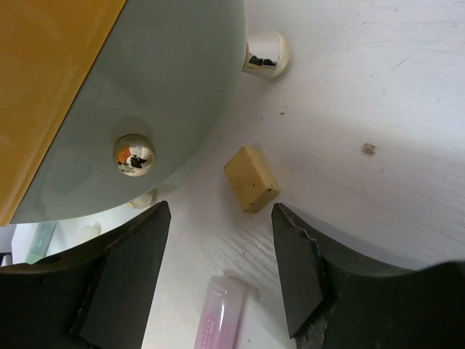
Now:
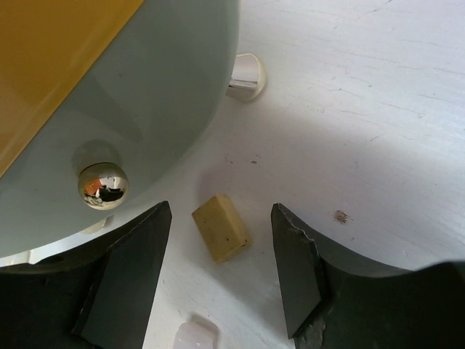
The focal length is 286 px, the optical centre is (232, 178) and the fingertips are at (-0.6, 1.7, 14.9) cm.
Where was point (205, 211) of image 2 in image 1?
[234, 162]
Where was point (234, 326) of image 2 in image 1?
[264, 278]
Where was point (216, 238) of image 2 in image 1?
[243, 185]
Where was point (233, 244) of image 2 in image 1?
[259, 189]
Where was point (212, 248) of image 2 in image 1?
[240, 195]
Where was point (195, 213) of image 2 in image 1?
[226, 166]
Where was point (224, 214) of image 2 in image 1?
[251, 162]
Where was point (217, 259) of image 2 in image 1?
[244, 205]
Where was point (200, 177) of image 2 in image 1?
[233, 136]
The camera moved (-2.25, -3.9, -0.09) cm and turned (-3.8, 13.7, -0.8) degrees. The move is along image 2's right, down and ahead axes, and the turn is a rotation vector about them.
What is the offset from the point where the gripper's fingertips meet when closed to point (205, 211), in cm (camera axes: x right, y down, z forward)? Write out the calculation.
Match in image 1: (234, 162)
Lens distortion: small
Corrected for the turn = (234, 162) rotated by (3.8, -13.7, 0.8) degrees = (165, 142)
Shift in y = 142 - 211 = -69 px
Pixels from centre = 142 - 178 = -36 px
Depth = (focal length * move down - pixels from centre * move ahead) / shift = (286 * (-3.9) - (-36) * (-0.09)) / (-69) = (-1115.4 - 3.24) / (-69) = -1118.64 / (-69) = 16.2 cm
Right of the camera = (x - centre x) * depth / focal length = (205 - 232) * 16.2 / 286 = -1.5 cm
Down from the camera = (y - centre y) * depth / focal length = (211 - 178) * 16.2 / 286 = 1.9 cm
Offset = (right, down, depth) - fingertips = (-1.5, 1.9, 16.2) - (-0.6, 1.7, 14.9) = (-0.9, 0.2, 1.3) cm
If I closed now, would that point be between the fingertips? maybe
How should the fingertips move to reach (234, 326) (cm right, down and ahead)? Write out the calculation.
Match in image 1: (264, 278)
Lens distortion: small
Corrected for the turn = (264, 278) rotated by (3.8, -13.7, 0.8) degrees = (194, 257)
Shift in y = 257 - 326 = -69 px
Pixels from centre = 257 - 178 = 79 px
Depth = (focal length * move down - pixels from centre * move ahead) / shift = (286 * (-3.9) - 79 * (-0.09)) / (-69) = (-1115.4 - (-7.11)) / (-69) = -1108.29 / (-69) = 16.1 cm
Right of the camera = (x - centre x) * depth / focal length = (234 - 232) * 16.1 / 286 = 0.1 cm
Down from the camera = (y - centre y) * depth / focal length = (326 - 178) * 16.1 / 286 = 8.3 cm
Offset = (right, down, depth) - fingertips = (0.1, 8.3, 16.1) - (-0.6, 1.7, 14.9) = (0.7, 6.6, 1.2) cm
If I closed now, would that point be between the fingertips? no
